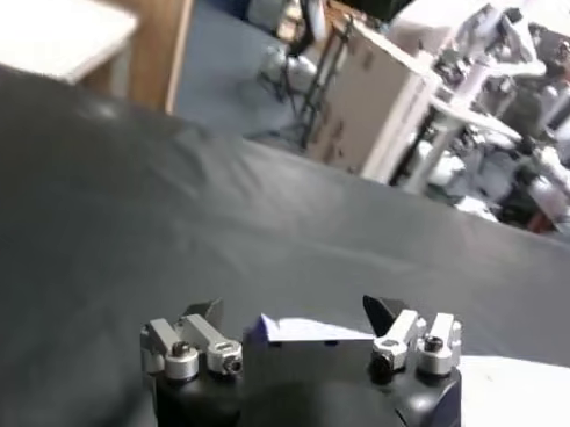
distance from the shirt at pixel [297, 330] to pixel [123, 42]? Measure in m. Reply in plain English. Looks like 0.82 m.
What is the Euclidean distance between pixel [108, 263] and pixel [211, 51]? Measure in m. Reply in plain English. The distance is about 4.05 m.
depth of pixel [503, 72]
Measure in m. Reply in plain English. I'd say 2.47 m.
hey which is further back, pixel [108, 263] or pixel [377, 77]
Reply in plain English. Farther: pixel [377, 77]
